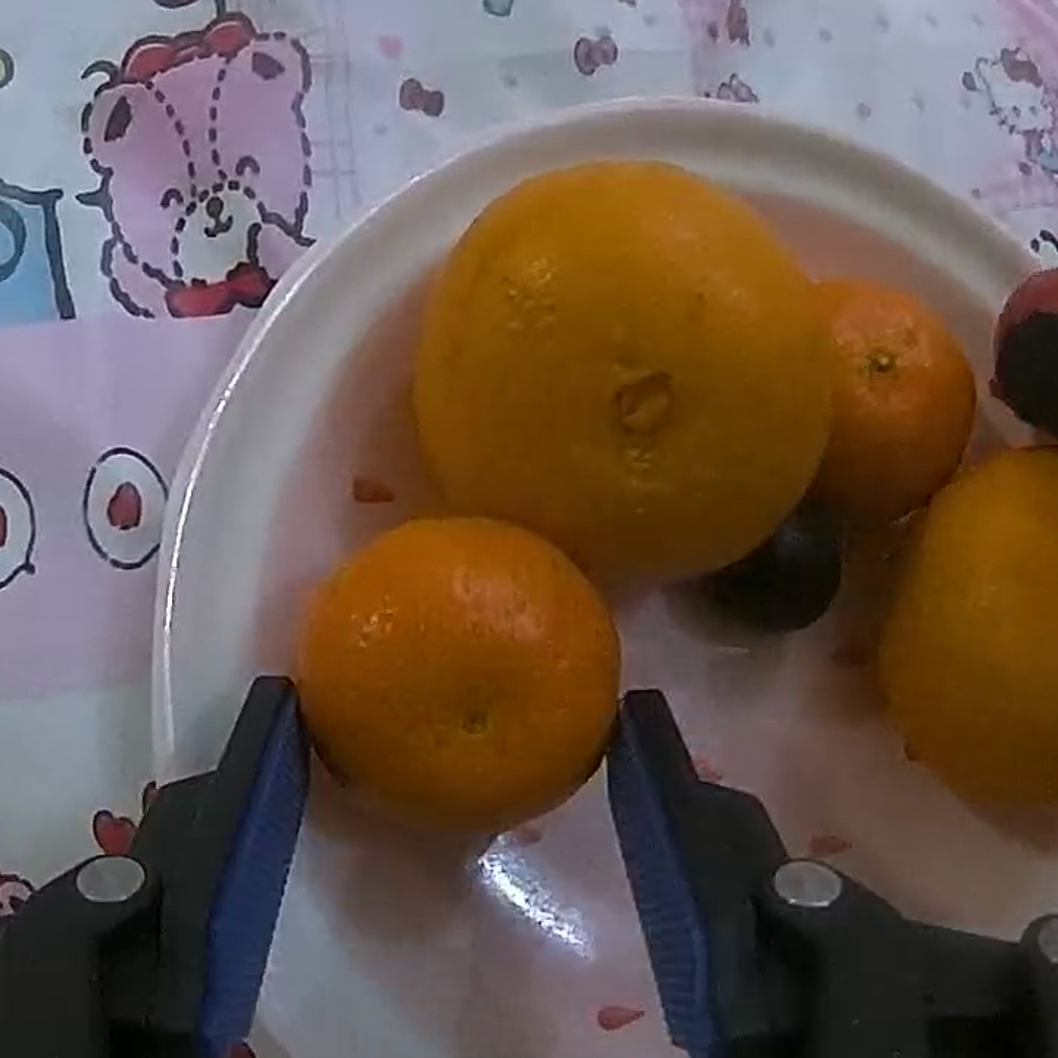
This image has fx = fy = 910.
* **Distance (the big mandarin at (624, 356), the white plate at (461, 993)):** 4 in
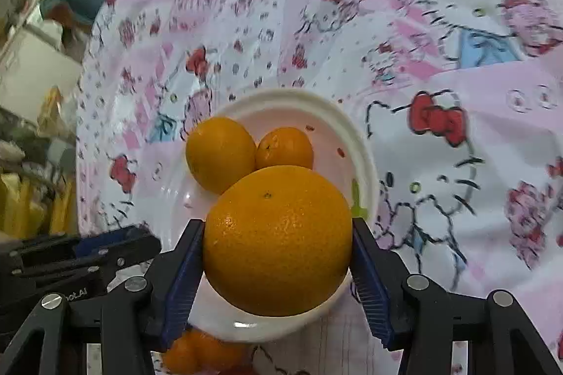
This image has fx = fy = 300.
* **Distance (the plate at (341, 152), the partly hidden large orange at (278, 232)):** 5 in
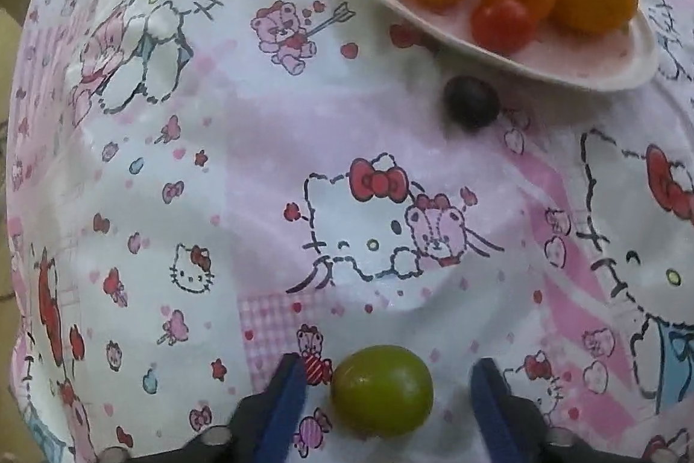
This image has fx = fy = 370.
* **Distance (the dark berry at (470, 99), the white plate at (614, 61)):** 4 in
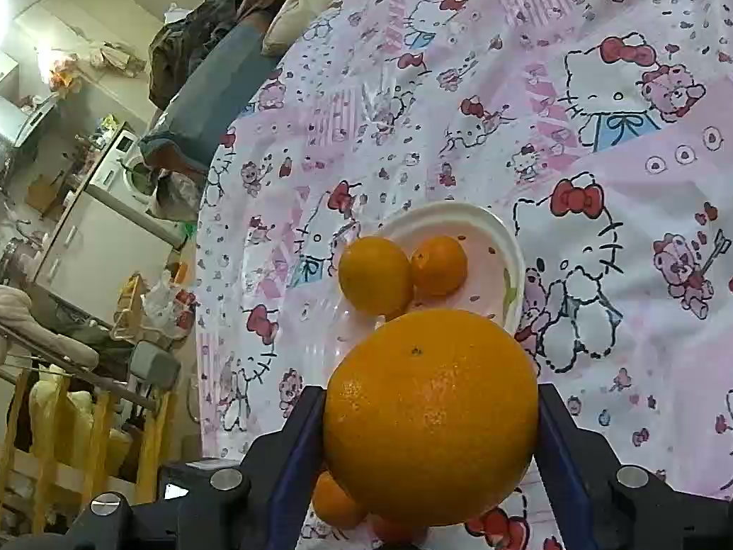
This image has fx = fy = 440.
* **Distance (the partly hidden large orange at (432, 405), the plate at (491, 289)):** 8 in
